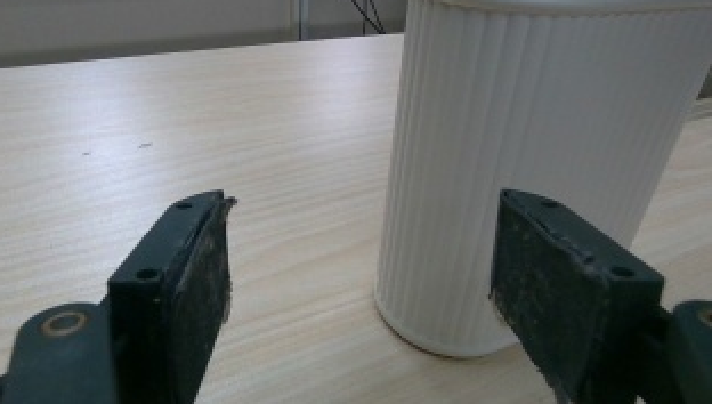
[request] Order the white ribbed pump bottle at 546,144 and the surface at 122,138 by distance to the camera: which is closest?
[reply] the white ribbed pump bottle at 546,144
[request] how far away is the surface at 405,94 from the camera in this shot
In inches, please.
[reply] about 5.6 in
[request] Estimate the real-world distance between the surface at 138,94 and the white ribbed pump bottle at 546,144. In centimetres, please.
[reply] about 31.3 cm
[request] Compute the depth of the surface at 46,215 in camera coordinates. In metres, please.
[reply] about 0.221 m
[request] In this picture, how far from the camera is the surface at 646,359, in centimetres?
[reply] about 6.9 cm
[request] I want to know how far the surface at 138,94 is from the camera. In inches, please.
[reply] about 14.0 in
